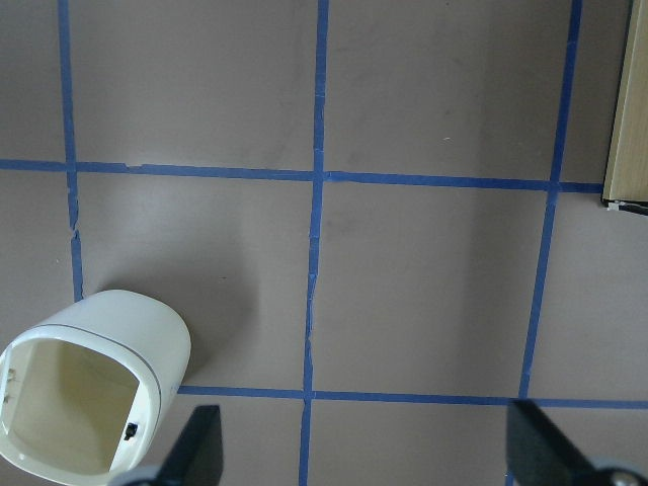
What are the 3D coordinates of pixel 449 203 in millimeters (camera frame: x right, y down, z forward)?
(119, -37, 469)

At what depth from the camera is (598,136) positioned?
1.495ft

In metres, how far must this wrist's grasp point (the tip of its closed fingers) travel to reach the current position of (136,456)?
0.292

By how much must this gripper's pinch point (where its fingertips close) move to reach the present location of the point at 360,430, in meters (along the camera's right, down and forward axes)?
(0.024, 0.153, 0.362)

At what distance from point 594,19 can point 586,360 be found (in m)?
0.346

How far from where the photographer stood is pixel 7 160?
0.455 m

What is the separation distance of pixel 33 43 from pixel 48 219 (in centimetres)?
16.7

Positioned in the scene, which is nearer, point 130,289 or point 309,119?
point 309,119

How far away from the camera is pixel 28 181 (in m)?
0.460

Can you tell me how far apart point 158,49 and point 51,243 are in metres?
0.223

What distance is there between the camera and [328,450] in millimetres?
527

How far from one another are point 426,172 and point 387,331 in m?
0.171

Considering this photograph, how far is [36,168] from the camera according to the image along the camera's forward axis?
457mm

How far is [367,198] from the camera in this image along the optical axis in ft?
1.535

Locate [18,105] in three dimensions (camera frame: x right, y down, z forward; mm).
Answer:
(-297, -128, 443)

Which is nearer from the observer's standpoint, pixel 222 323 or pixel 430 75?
pixel 430 75

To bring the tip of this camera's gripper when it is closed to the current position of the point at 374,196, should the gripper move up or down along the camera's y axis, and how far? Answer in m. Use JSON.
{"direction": "up", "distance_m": 0.103}

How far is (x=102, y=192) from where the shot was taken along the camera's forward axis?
1.521ft

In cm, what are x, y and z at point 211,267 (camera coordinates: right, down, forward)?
(-12.2, 2.9, 48.2)

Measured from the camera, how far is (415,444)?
52.6cm

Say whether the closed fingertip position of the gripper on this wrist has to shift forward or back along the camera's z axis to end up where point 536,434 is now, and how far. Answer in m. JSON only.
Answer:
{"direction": "back", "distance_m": 0.035}

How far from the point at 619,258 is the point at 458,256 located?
0.167 m

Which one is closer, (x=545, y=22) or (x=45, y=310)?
(x=545, y=22)

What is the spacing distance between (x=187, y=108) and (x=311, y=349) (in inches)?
10.82

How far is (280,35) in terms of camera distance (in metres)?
0.434
